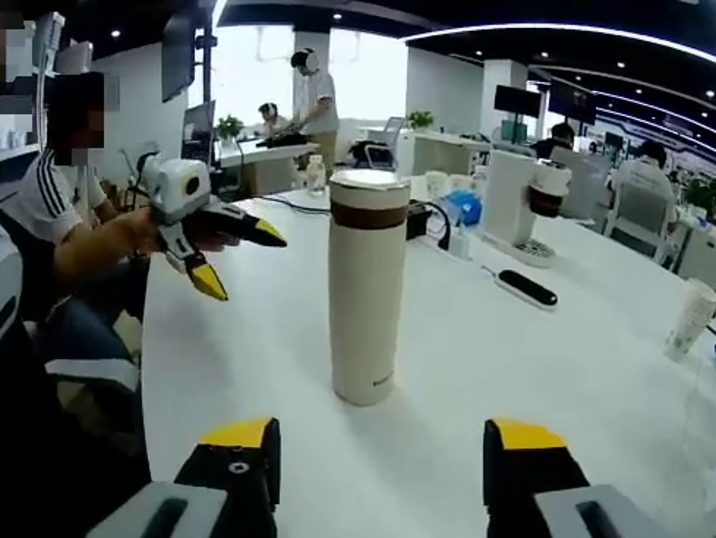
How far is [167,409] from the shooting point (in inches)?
11.11

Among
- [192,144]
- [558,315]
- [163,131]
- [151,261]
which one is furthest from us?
[163,131]

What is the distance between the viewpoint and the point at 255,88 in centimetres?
379.6

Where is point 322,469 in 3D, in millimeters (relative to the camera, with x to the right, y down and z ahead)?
(-36, 185, 240)

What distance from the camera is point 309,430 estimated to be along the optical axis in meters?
0.280

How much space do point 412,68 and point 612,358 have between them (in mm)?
5954

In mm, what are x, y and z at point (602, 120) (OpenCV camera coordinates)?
(5324, -3401, 4635)

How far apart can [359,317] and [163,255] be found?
594 mm

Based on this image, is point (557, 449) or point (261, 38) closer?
point (557, 449)

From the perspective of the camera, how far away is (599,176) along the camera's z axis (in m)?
1.460

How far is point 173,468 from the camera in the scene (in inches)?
8.63

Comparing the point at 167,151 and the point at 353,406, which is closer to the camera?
the point at 353,406

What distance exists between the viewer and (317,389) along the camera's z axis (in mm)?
328

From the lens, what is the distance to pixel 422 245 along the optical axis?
0.661m

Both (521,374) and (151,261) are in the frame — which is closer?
(521,374)

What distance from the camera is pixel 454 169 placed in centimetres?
367.2

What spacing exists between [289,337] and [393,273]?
219 mm

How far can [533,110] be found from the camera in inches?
118.87

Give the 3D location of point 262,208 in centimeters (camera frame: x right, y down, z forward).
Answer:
(-28.8, -18.2, 89.2)

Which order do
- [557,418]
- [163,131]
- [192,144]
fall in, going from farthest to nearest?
[163,131]
[192,144]
[557,418]

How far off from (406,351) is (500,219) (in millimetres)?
446

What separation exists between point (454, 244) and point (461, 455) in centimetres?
45.6

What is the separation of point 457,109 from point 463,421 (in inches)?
256.21
